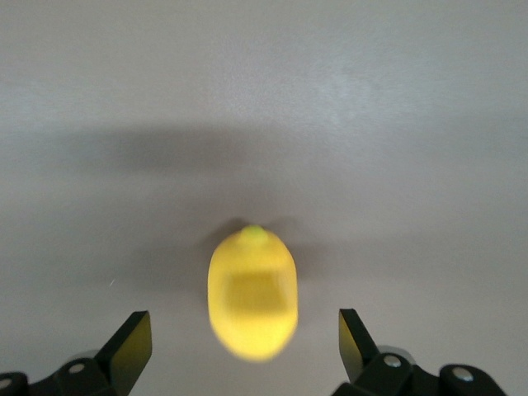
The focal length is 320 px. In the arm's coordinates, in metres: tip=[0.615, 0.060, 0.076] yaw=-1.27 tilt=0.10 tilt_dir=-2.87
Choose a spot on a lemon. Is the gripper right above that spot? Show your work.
Lemon: at (252, 282)
Going straight down, the gripper lands at: (247, 288)
Error right in the image ≈ 0.003 m
Error up in the image ≈ 0.003 m
Image right, in the arm's axes = (cos(yaw), sin(yaw)) = (cos(-1.27), sin(-1.27)) = (0.296, -0.955)
Image up, in the arm's axes = (-sin(yaw), cos(yaw)) = (0.955, 0.296)
Move = error right × image right + error up × image up = 0.003 × (0.296, -0.955) + 0.003 × (0.955, 0.296) = (0.004, -0.002) m
Target = tip + move = (0.615, 0.060) + (0.004, -0.002) = (0.619, 0.058) m
Length of the move = √(0.004² + (-0.002)²) = 0.004 m
Lined up (within 0.02 m)? 0.004 < 0.02, so yes
